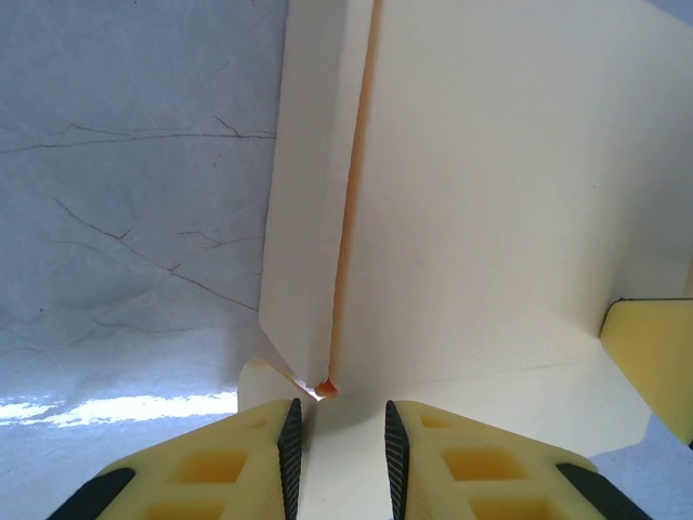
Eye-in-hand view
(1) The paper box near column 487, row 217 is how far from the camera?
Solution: 4.1 inches, roughly.
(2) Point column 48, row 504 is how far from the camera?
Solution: 4.3 inches, roughly.
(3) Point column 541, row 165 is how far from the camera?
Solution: 4.3 inches, roughly.
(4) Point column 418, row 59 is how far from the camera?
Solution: 3.5 inches, roughly.
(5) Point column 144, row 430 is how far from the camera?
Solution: 4.6 inches, roughly.
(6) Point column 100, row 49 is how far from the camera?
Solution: 3.7 inches, roughly.
